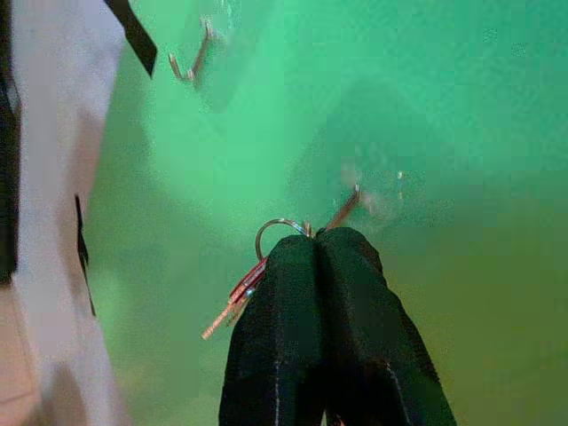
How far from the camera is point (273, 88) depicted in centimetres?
13.6

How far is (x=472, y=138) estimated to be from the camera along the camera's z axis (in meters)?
0.089

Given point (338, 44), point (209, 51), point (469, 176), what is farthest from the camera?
point (209, 51)

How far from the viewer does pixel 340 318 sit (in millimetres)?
64

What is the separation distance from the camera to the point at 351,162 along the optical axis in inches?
4.51

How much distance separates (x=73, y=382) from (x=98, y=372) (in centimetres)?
13.3

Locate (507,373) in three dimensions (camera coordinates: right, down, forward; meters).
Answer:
(0.056, 0.041, 0.090)

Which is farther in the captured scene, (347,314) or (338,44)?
(338,44)

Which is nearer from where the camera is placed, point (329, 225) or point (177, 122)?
point (329, 225)

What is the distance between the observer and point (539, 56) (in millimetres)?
78

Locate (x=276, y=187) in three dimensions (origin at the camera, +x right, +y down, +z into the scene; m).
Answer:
(-0.003, -0.009, 0.140)

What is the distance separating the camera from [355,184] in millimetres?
114

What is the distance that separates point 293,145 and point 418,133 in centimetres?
4.7

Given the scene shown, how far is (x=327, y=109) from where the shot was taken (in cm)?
11.9

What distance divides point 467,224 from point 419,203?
0.045ft

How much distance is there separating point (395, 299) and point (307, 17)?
0.098 m

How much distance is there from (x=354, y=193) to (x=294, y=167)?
2.8 cm

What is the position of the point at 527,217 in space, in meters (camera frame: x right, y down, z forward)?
(0.057, 0.002, 0.083)

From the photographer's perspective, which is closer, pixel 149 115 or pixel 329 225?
pixel 329 225

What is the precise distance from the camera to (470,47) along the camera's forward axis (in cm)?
8.7

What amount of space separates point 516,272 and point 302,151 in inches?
2.95

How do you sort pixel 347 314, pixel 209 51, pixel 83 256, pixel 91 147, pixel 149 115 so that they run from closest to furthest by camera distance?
pixel 347 314 → pixel 209 51 → pixel 149 115 → pixel 91 147 → pixel 83 256

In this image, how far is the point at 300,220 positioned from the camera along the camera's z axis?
133mm
